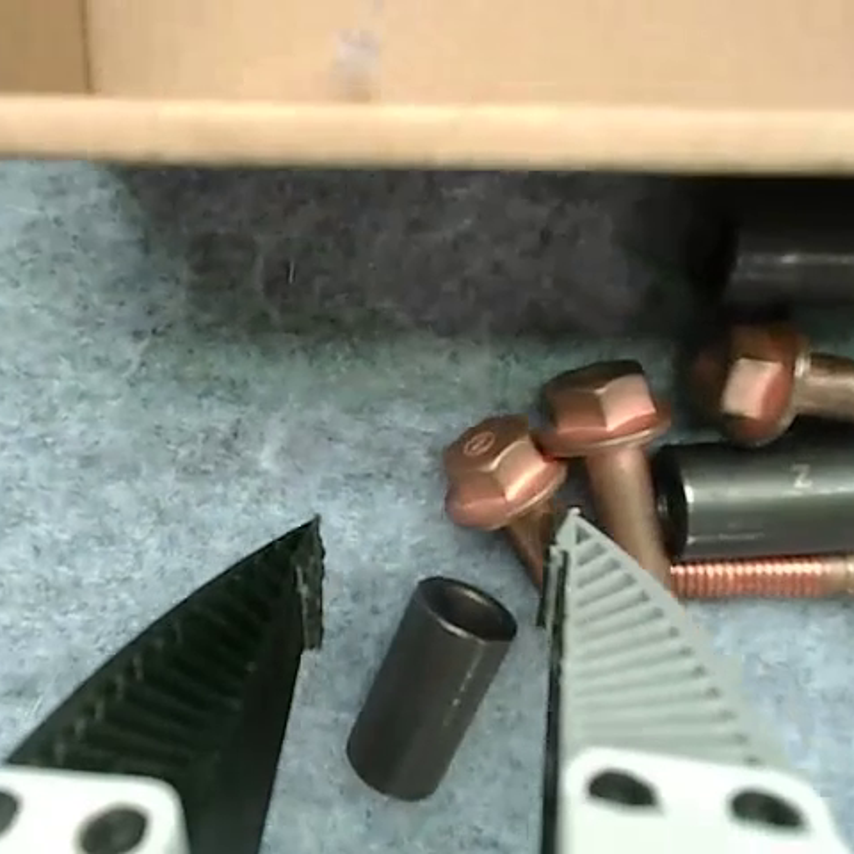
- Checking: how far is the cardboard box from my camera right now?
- 6.7cm
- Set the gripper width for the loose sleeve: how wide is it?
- 1.7cm
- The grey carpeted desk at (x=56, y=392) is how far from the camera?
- 13.0cm
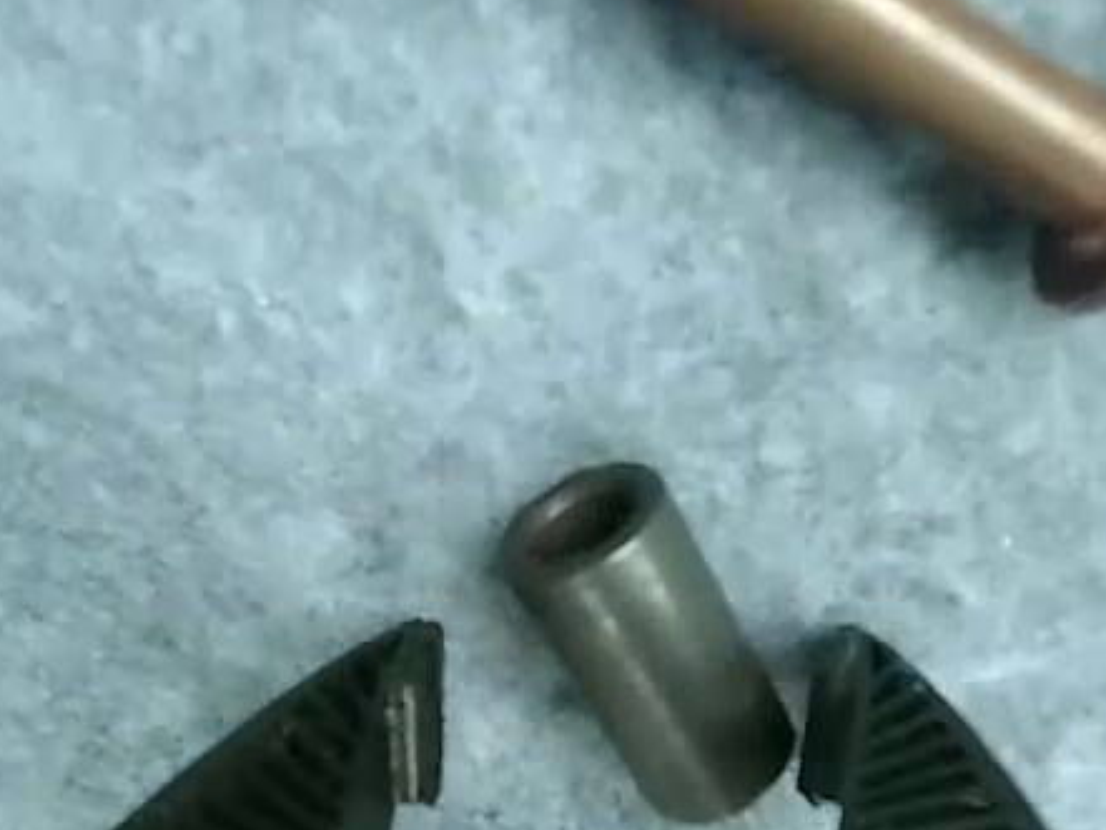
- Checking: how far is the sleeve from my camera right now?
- 10.8cm
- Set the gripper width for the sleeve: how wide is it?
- 1.7cm
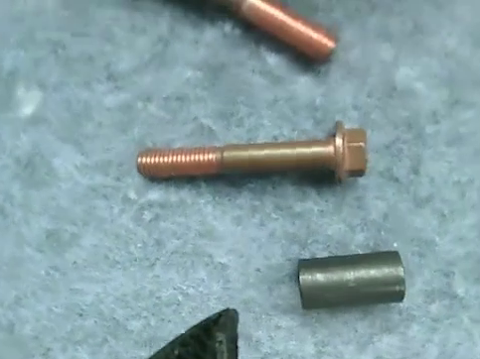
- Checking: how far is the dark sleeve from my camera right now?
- 14.4cm
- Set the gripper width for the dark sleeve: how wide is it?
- 1.7cm
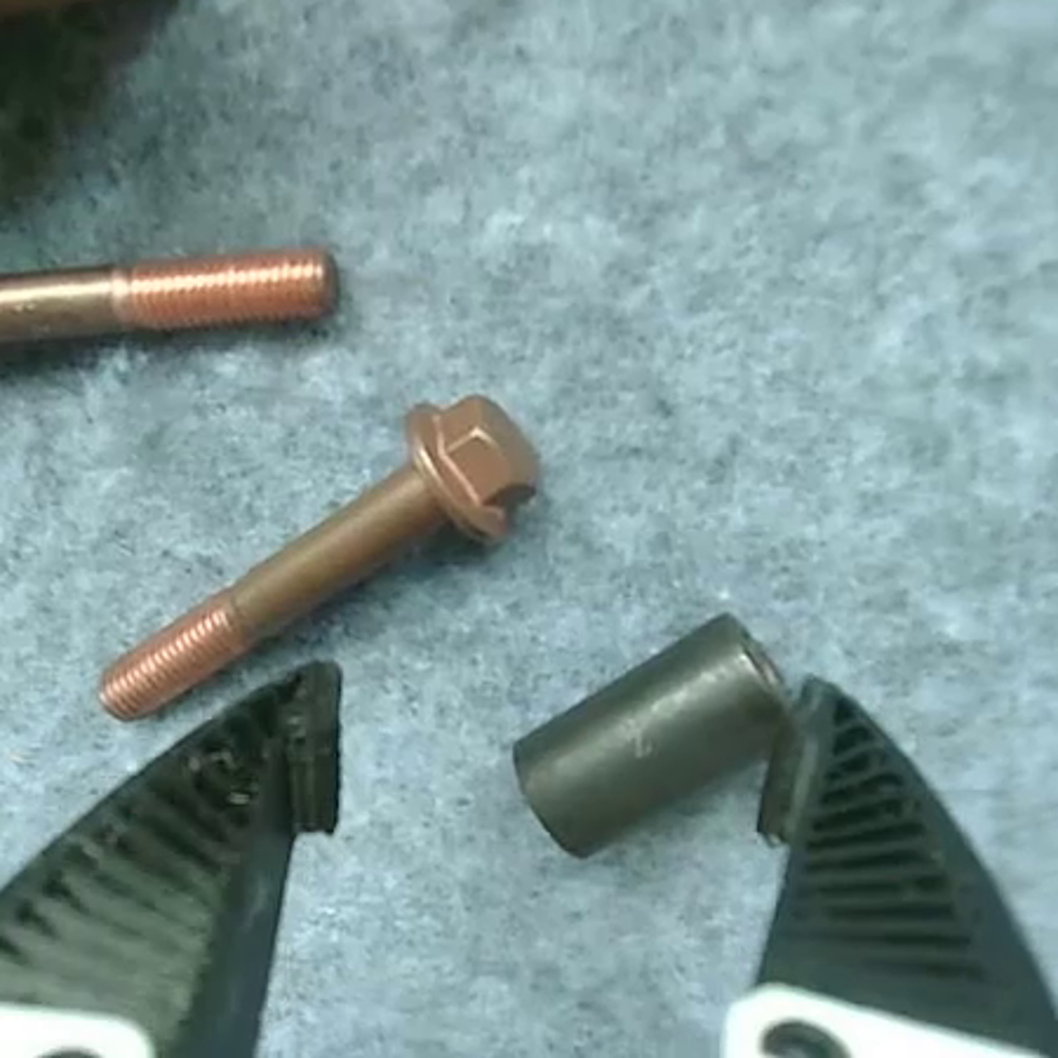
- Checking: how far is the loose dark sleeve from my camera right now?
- 13.0cm
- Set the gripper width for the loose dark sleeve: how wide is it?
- 1.6cm
